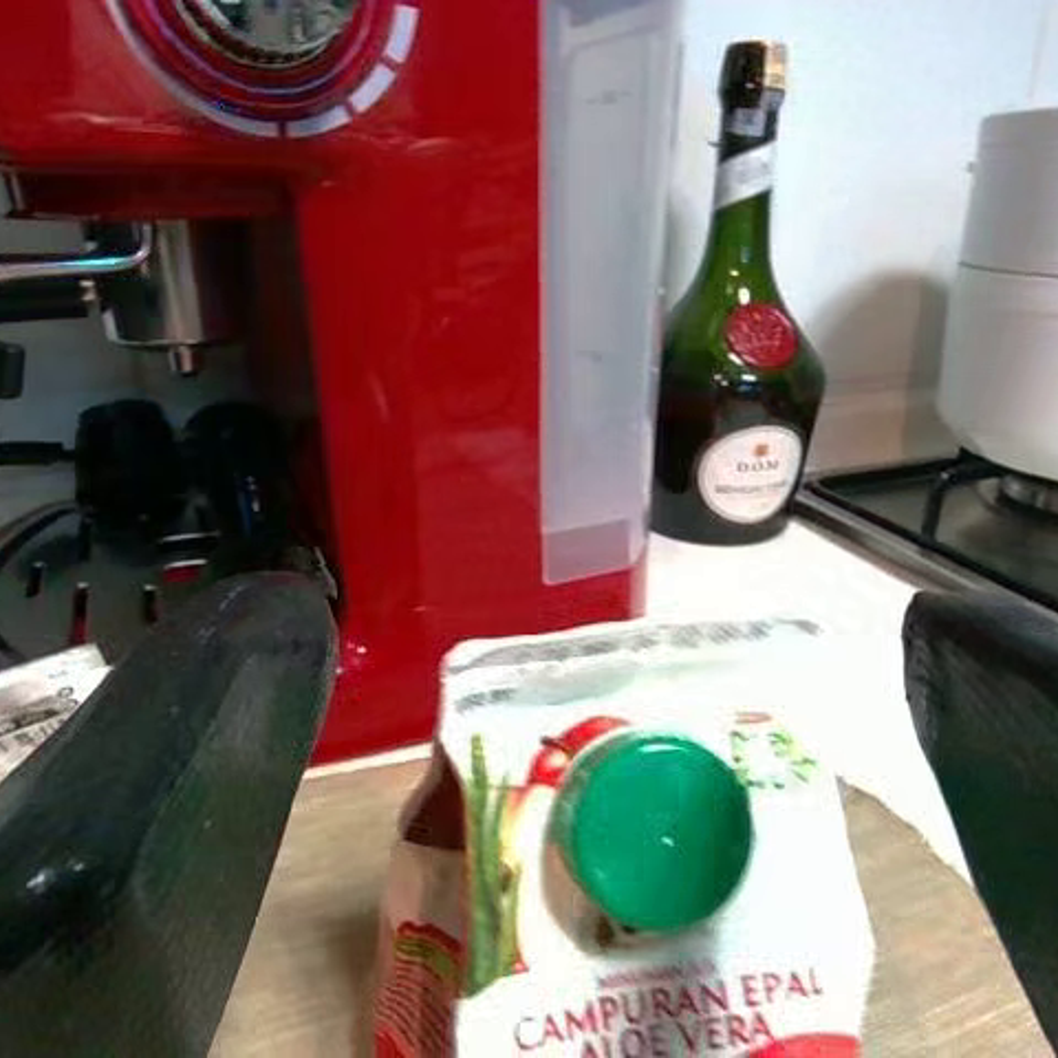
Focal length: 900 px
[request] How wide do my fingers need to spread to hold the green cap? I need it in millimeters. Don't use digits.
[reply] thirty-one millimetres
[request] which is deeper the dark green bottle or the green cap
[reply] the dark green bottle
